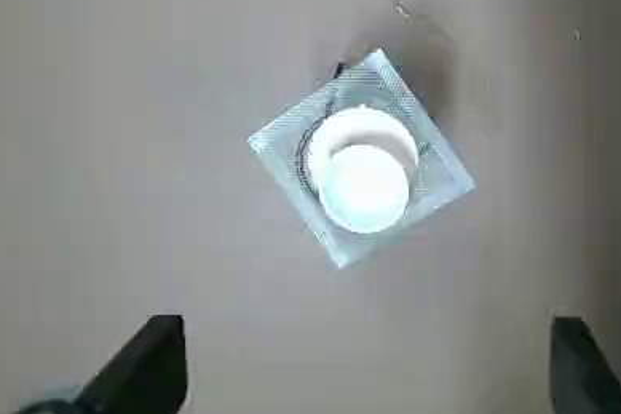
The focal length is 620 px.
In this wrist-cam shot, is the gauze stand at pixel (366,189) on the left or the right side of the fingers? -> left
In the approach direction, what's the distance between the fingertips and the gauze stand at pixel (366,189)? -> 294mm
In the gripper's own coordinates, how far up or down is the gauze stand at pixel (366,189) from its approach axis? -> 33mm down
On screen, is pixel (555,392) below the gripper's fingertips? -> yes
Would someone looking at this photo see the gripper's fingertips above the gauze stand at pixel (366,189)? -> no
